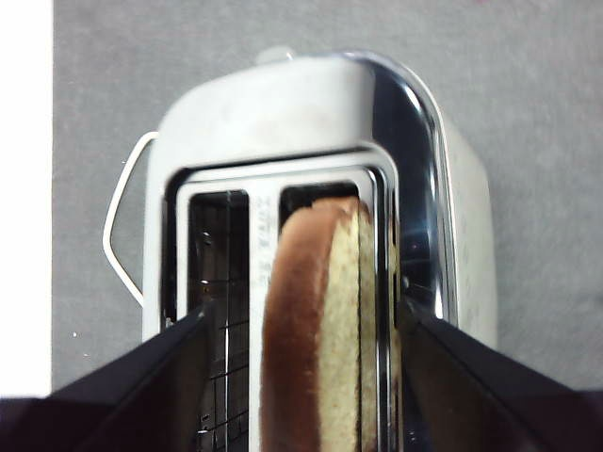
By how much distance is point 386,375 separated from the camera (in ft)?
0.53

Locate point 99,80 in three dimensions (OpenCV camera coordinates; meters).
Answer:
(-0.259, -0.181, 0.533)

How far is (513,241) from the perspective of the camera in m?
0.31

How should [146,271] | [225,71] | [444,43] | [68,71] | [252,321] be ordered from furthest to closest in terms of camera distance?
1. [68,71]
2. [225,71]
3. [444,43]
4. [146,271]
5. [252,321]

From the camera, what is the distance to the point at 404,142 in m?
0.16

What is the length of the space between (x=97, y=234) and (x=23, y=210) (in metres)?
0.11

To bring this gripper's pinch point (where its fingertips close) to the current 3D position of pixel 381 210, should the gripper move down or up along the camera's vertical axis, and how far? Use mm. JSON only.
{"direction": "up", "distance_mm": 36}

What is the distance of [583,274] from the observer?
0.29 meters

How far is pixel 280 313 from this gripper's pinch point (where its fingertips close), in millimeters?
19

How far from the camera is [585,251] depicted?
0.29 m

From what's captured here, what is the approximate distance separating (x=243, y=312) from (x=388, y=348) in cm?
11.0

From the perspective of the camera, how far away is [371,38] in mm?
362

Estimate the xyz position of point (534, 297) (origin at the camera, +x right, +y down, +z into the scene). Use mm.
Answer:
(158, 49, 301)

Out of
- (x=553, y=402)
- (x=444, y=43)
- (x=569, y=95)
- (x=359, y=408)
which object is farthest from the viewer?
(x=444, y=43)

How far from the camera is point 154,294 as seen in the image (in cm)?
22.3

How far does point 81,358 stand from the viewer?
1.765ft

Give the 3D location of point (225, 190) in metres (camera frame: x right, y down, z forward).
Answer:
(-0.040, -0.017, 0.207)

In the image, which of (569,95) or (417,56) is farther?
(417,56)

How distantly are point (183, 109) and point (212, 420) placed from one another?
16.2 centimetres

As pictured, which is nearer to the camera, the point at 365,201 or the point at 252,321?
the point at 365,201

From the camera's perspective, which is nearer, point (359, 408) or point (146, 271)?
point (359, 408)

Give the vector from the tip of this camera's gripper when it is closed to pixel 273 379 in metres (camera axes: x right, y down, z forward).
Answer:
(-0.012, 0.020, 0.016)

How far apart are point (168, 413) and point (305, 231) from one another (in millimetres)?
69

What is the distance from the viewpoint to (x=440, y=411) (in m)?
0.10

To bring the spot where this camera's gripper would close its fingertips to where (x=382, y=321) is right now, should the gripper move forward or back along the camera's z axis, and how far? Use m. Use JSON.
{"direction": "forward", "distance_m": 0.041}

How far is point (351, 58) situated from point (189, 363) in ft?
0.44

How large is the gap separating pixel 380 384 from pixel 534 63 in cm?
26.0
